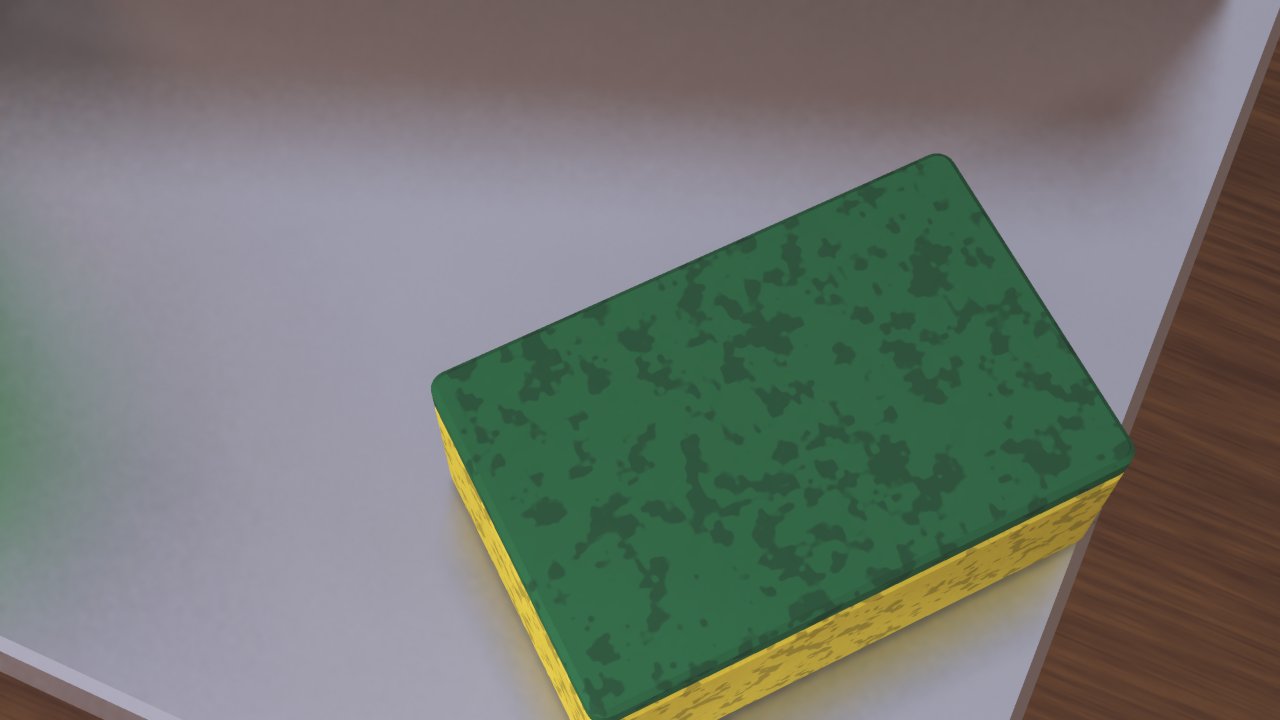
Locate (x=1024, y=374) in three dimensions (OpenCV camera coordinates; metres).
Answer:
(0.058, 0.002, 0.302)

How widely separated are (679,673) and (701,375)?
46 mm

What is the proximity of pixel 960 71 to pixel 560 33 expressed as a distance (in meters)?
0.074

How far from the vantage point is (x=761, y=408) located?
0.300 meters

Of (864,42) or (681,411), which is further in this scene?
(864,42)

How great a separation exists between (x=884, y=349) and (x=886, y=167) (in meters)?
0.065

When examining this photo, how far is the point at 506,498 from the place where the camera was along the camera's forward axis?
0.965 ft

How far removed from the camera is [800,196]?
358 mm

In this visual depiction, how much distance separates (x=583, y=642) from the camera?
28.5 centimetres

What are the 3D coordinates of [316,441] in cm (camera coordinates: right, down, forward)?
(-5.4, 1.4, 33.8)

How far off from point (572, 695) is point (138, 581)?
0.081 meters

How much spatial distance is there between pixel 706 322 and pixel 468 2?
101 mm

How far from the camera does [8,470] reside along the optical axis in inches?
13.24

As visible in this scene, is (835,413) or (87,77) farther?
(87,77)

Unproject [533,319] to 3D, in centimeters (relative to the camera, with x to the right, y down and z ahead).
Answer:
(-1.8, -0.7, 34.8)

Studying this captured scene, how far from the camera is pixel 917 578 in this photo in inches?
11.72

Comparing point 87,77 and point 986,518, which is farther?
point 87,77

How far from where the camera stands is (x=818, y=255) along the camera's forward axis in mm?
310

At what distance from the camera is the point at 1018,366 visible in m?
0.303

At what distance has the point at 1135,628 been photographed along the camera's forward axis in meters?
1.149

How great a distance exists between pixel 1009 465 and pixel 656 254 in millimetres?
84
